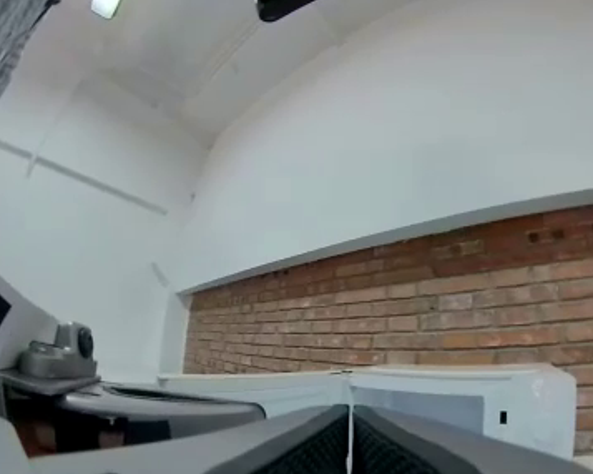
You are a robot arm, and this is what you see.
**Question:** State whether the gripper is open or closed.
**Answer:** Closed

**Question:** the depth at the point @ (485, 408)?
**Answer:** 0.269 m

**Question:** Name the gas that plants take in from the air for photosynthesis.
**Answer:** Carbon dioxide

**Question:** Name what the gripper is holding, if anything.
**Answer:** Nothing visible

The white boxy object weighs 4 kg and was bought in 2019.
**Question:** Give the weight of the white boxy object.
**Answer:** 4 kg

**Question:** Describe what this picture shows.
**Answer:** A robot gripper with dark ribbed fingertips is in front of a white boxy object, with a grey device to the left and a brick and white wall behind.

